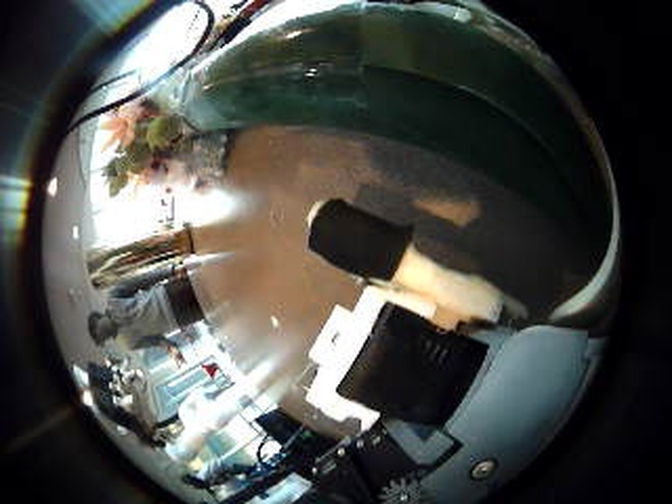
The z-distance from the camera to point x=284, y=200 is 10 cm.
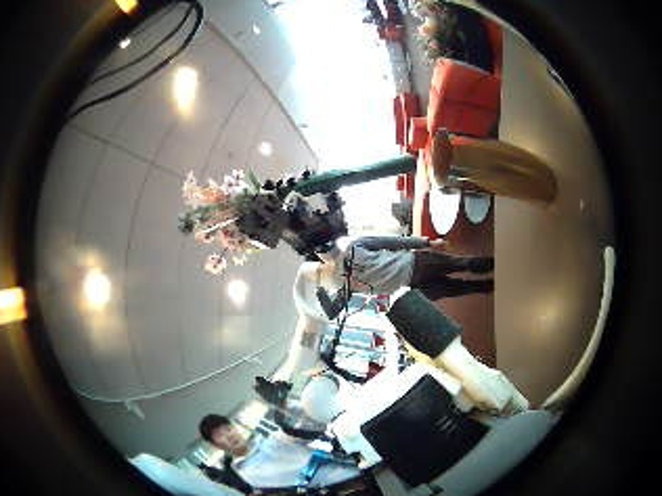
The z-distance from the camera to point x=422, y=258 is 100 cm.
